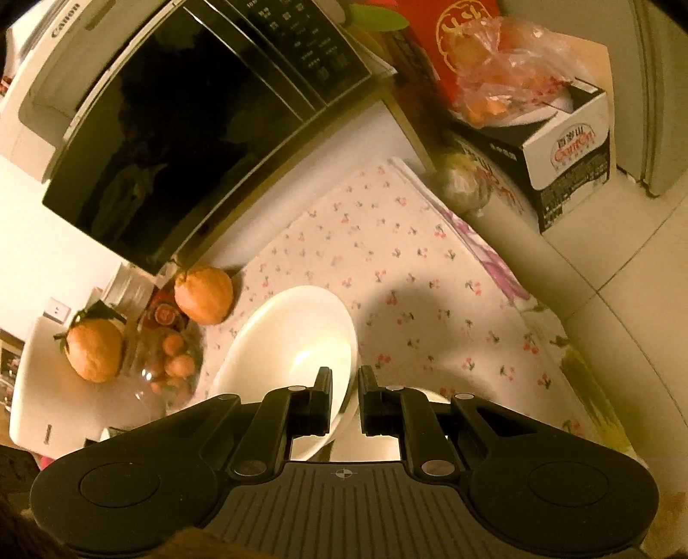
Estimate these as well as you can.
### Based on this photo, what's the distance between the surface at 478,286 and the surface at 462,245? Answer in metres.
0.050 metres

### What's the distance to the surface at 373,279 from the camera position? Answer in metres.
0.362 metres

### Please compare the surface at 413,400 and the surface at 592,364 and say which is nearer to the camera.
the surface at 413,400

